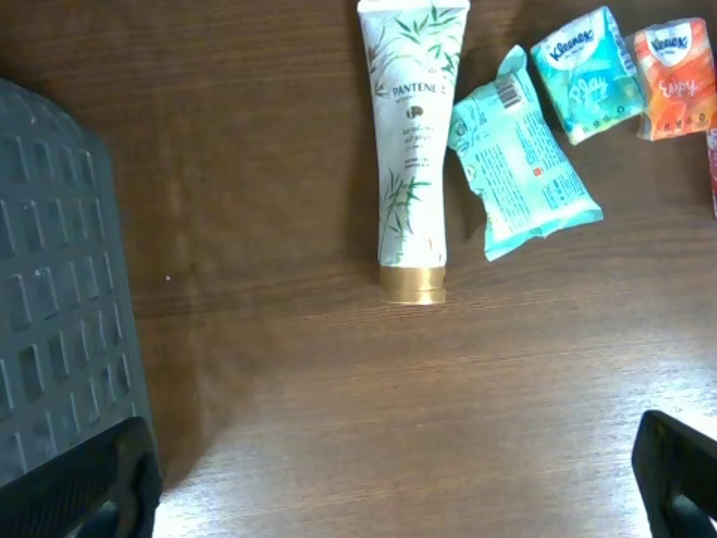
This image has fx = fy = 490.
Compare the depth of the point at (353,374) and the point at (520,82); which is closer to the camera?
From the camera's viewpoint, the closer of the point at (353,374) and the point at (520,82) is the point at (520,82).

Determine whether the point at (96,162) is positioned at a distance of less than 200 mm from the camera. True or false?
false

Length of the straight line joining the point at (96,162) and the point at (353,374)?
Taking depth into account, the point at (96,162) and the point at (353,374) are 243 mm apart.

